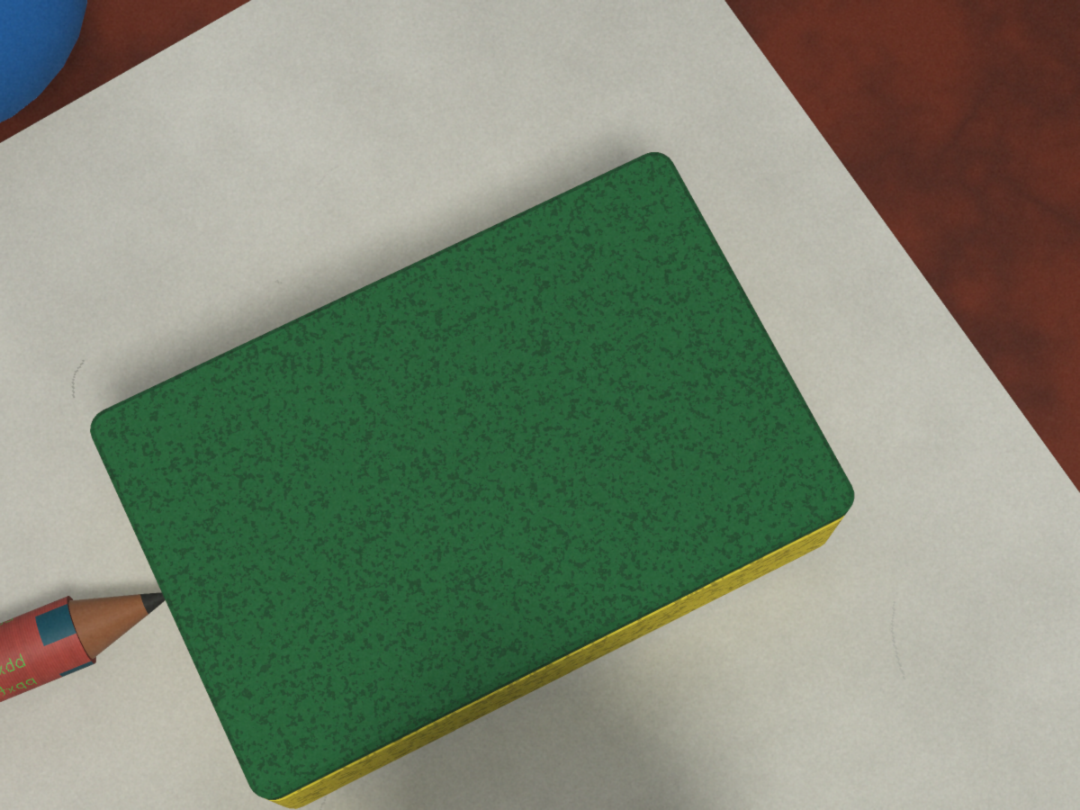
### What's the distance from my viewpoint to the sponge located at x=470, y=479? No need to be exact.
33 cm

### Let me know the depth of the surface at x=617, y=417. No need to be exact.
33 cm

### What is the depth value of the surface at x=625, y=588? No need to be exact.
33 cm

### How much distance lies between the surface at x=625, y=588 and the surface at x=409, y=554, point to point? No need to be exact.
4 cm

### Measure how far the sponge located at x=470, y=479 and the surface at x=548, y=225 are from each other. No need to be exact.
5 cm

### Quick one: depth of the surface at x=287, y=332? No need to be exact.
34 cm

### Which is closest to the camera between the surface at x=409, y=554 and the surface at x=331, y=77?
the surface at x=409, y=554

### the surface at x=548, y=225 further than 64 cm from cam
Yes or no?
no

